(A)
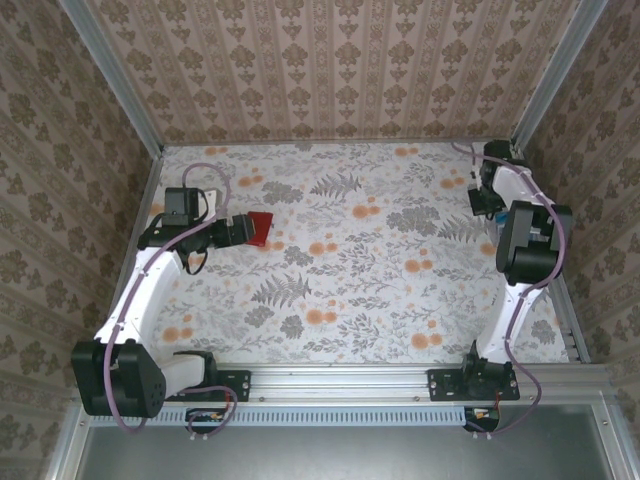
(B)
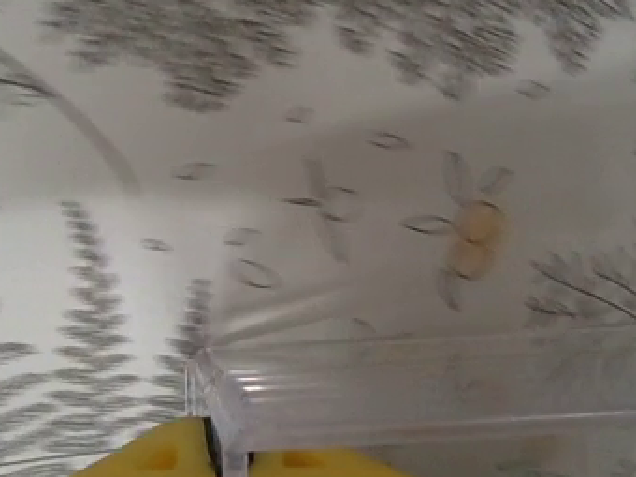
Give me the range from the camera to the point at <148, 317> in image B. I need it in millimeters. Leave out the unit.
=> 132
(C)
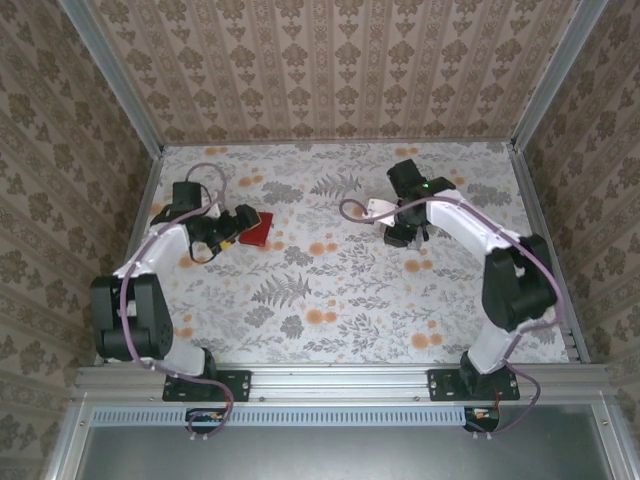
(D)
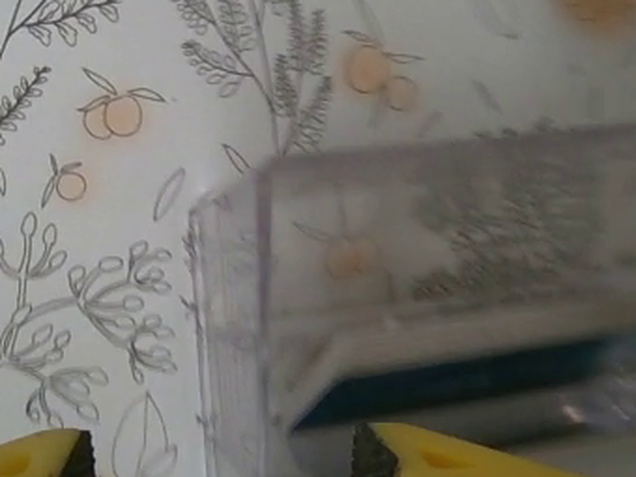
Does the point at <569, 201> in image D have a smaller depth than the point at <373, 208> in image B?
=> Nope.
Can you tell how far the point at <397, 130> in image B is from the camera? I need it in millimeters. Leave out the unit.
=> 142
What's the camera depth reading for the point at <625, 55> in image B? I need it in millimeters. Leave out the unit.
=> 159
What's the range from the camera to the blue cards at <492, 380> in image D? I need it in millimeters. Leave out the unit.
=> 142
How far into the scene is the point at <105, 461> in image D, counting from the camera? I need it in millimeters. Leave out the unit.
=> 187
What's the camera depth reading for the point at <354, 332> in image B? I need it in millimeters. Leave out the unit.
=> 151
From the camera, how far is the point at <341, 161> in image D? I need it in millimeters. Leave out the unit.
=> 185
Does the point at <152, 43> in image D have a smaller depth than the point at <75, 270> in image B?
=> Nope.
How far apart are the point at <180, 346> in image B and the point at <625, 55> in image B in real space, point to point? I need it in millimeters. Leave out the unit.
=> 110
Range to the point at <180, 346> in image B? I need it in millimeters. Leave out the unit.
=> 137
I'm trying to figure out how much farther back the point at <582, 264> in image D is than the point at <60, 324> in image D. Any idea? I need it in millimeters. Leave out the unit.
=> 44
